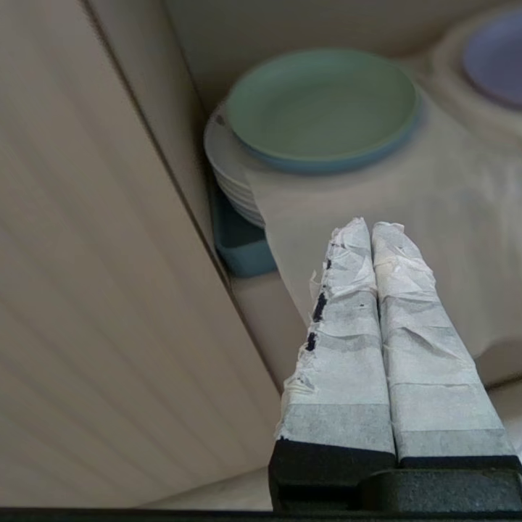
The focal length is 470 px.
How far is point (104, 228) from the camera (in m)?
0.333
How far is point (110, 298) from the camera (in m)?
0.376
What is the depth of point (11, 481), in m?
0.502
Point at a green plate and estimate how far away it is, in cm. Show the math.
Location: (325, 104)
Edges: (226, 105), (418, 105)
Size in pixels = 418 - 226 = 192 px
Physical size ≈ 19.7 cm
Depth = focal length × physical size / size in pixels = 470 × 19.7 / 192 = 48.2 cm
